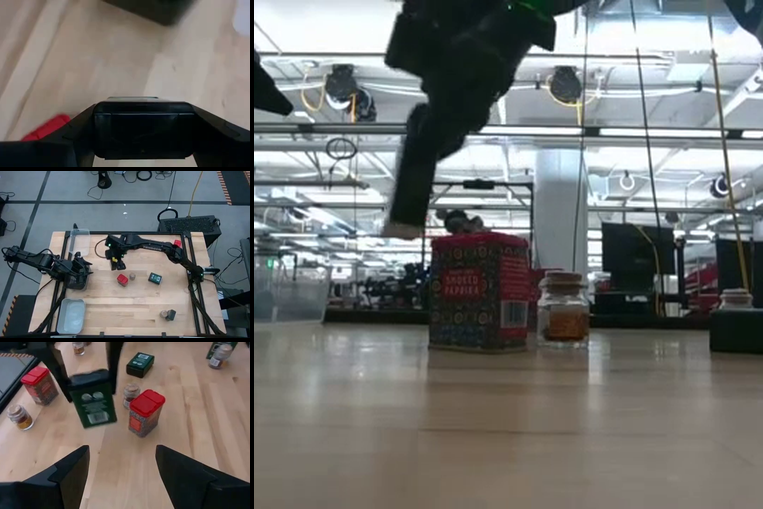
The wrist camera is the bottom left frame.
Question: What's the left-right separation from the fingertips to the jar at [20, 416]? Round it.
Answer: 0.21 meters left

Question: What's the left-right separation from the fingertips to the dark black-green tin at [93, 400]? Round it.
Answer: 0.03 meters left

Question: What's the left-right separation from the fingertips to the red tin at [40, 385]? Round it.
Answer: 0.18 meters left

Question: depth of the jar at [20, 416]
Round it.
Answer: about 0.35 meters

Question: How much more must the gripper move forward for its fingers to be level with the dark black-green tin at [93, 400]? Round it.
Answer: about 0.11 meters

